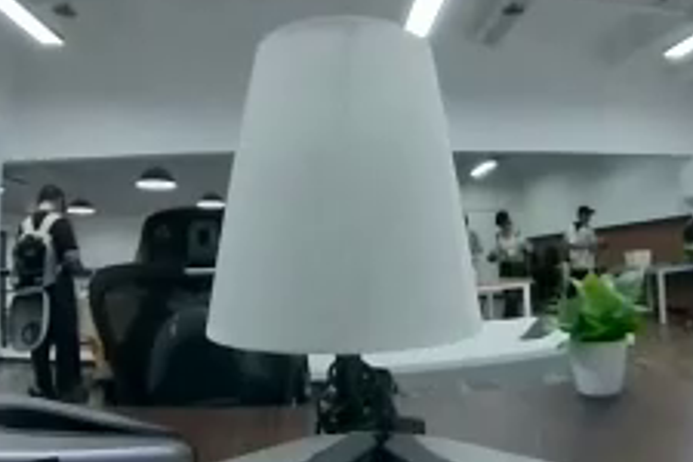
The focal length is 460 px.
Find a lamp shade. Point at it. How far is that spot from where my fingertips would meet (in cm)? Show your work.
Where the fingertips would meet: at (371, 419), depth ~ 10.7 cm
Lamp shade: at (343, 229), depth ~ 19.8 cm
Forward = object depth - fingertip depth = 19.8 - 10.7 = 9.1 cm
Right of the fingertips ~ -1.7 cm
Down from the fingertips ~ -4.1 cm
Straight-line distance = sqrt(forward**2 + right**2 + down**2) = sqrt(9.1**2 + (-1.7)**2 + (-4.1)**2) = 10.1 cm
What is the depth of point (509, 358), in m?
1.056
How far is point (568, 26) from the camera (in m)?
4.270
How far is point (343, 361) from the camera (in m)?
0.270
